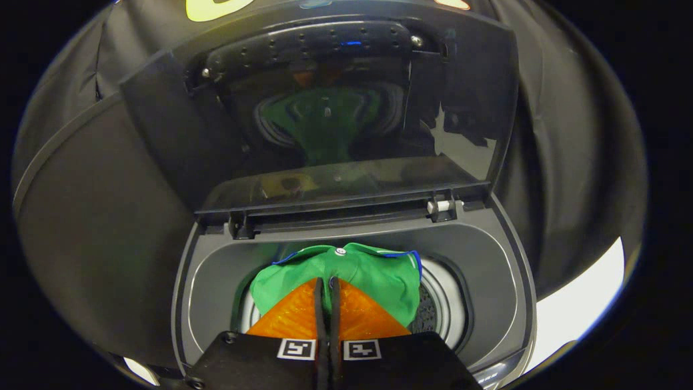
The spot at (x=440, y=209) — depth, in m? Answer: 0.213
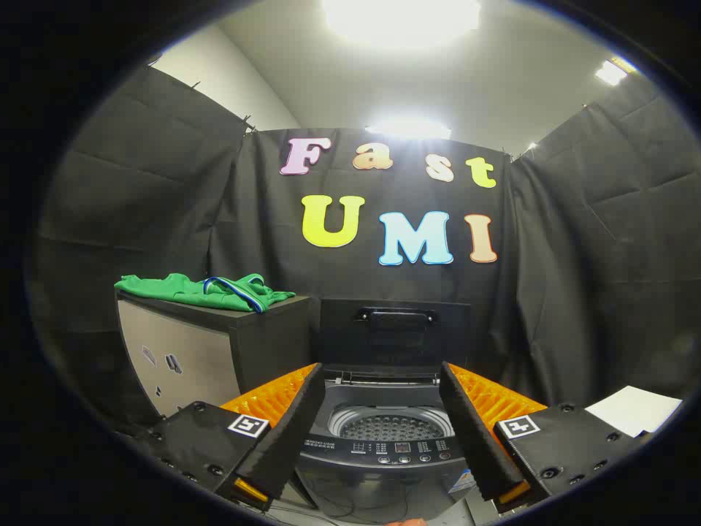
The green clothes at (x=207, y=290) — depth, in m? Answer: 0.312
